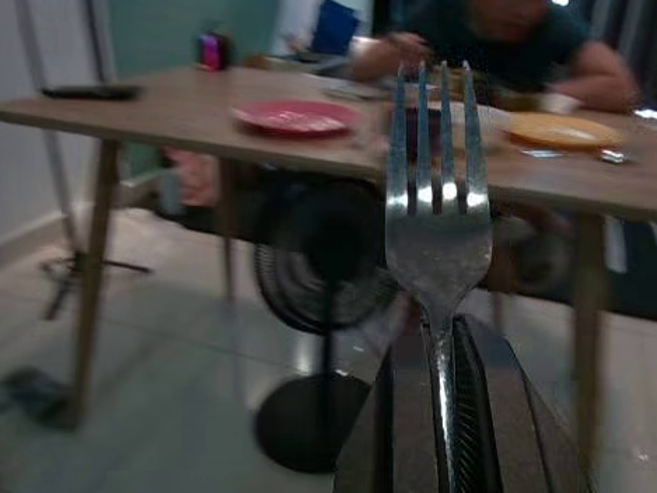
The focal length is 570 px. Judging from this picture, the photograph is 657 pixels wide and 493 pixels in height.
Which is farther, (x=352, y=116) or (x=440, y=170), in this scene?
(x=352, y=116)

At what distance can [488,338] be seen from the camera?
9.2cm

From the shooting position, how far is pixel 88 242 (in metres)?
1.07

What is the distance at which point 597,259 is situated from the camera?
0.80 meters

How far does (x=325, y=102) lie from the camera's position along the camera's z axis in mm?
1107

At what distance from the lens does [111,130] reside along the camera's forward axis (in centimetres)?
89.3

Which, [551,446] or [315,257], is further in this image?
[315,257]

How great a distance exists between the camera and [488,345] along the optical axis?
0.295 ft

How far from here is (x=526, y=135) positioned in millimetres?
896

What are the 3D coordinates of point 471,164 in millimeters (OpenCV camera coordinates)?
(33, -19, 131)

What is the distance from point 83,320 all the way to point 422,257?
112.8cm

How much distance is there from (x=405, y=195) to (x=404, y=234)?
0.01 metres

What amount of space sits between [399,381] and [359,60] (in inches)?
51.43

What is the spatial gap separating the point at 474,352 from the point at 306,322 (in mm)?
1017

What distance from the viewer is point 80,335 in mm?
1136

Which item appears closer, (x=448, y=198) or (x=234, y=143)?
(x=448, y=198)

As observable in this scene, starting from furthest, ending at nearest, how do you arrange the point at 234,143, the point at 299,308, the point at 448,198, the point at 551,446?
the point at 299,308 > the point at 234,143 > the point at 448,198 > the point at 551,446

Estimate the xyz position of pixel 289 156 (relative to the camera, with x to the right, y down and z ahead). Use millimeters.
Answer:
(-54, -127, 813)

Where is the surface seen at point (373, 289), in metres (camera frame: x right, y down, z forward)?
(0.085, 0.080, 1.062)

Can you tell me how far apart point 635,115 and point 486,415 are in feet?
4.29

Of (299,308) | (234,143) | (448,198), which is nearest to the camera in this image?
(448,198)

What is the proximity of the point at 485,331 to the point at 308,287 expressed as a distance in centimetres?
100.5

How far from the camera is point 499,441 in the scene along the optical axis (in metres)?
0.07
